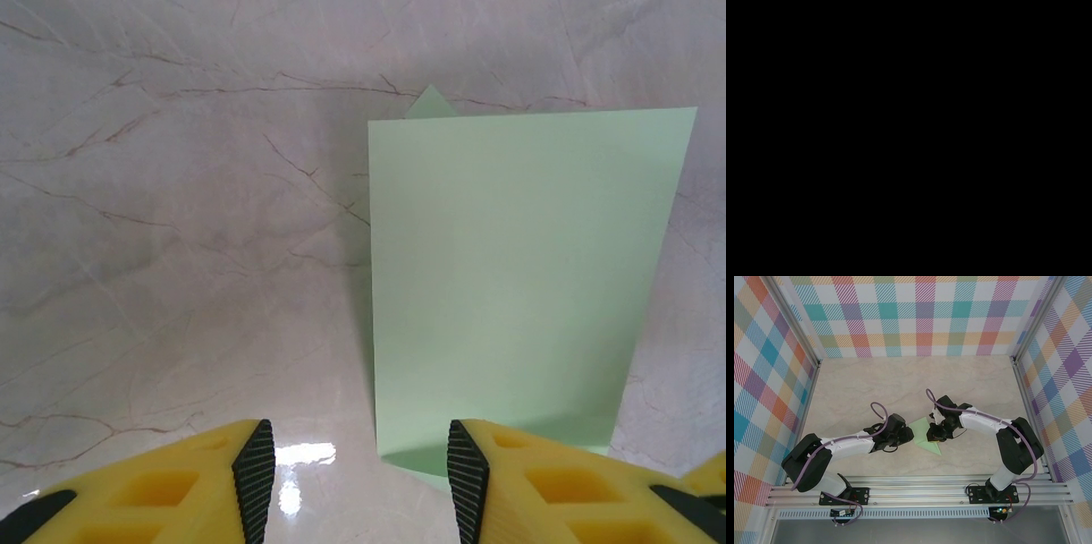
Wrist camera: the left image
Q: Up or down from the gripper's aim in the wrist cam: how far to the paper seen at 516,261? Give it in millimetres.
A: The up/down move of the end effector in its own frame that lines it up with the paper seen at 516,261 is 18 mm up.
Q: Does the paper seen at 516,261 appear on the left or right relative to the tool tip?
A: With the gripper as reference, the paper seen at 516,261 sits to the right.
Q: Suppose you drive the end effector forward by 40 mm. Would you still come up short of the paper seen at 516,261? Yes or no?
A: Yes.
